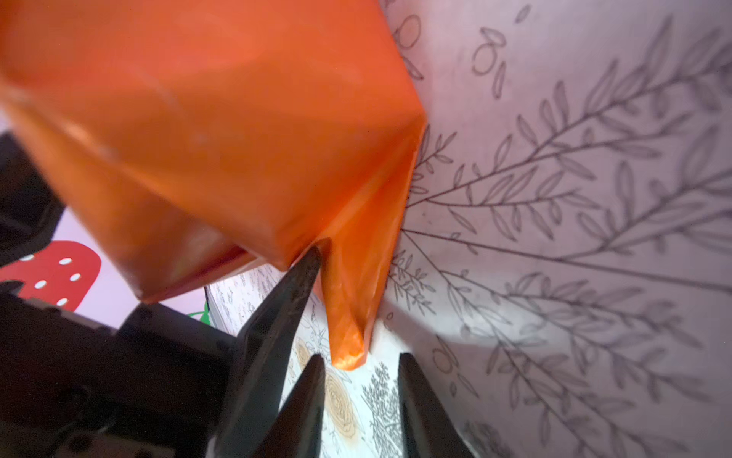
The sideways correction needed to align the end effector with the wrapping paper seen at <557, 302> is 4.4 centimetres right.
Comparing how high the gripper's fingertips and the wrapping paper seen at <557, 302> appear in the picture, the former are lower.
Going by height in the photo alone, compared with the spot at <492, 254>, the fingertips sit lower.
